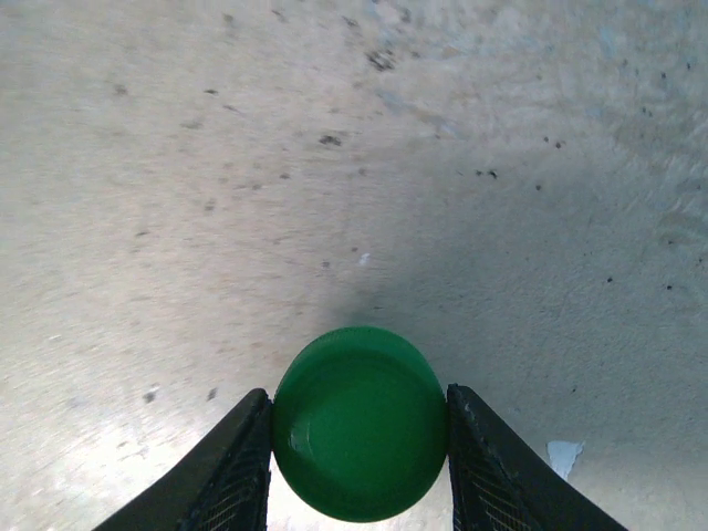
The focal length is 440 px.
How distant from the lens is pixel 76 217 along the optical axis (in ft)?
0.40

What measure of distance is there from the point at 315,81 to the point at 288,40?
14 millimetres

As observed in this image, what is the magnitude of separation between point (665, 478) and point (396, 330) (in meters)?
0.08

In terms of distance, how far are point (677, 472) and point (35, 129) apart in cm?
20.2

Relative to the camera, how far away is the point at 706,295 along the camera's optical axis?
115mm

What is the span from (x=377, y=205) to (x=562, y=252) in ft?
0.17

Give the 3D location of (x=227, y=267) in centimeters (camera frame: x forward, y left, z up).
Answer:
(12.1, 3.5, -0.1)

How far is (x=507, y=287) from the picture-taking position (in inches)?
4.61

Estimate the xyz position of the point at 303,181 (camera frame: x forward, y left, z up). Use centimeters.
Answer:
(12.0, 1.4, 2.2)

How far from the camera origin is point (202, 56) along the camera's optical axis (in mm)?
121

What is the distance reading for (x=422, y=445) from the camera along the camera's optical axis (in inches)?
3.43

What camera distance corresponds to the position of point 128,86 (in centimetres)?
12.2

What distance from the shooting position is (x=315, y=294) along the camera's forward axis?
11.9 centimetres

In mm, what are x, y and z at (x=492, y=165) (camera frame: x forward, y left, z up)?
(117, -38, 26)

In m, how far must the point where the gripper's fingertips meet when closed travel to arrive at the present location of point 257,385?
0.04

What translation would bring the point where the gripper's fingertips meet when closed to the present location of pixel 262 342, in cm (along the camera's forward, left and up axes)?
(2.4, 2.7, 1.1)

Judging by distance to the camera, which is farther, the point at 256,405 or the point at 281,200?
the point at 281,200

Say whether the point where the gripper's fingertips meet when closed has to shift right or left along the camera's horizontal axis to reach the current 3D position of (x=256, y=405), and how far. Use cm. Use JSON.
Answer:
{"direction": "left", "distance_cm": 2.0}

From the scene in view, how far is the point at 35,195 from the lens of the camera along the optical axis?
0.403ft

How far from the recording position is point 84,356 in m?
0.12

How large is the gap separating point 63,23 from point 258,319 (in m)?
0.10

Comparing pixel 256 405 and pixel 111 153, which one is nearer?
pixel 256 405

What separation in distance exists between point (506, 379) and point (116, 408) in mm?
109

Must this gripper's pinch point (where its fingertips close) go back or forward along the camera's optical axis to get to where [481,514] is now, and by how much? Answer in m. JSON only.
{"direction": "back", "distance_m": 0.018}
